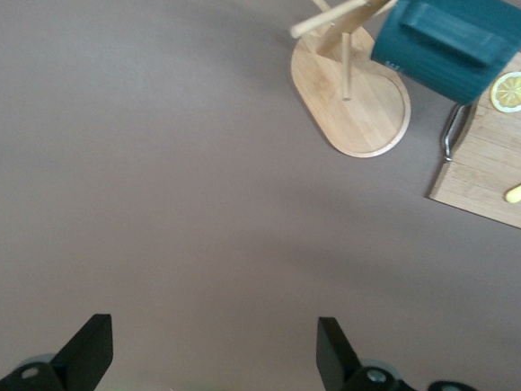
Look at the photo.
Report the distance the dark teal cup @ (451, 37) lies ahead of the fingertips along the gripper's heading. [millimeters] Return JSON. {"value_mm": 114}
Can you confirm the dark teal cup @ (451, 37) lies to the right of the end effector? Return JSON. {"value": true}
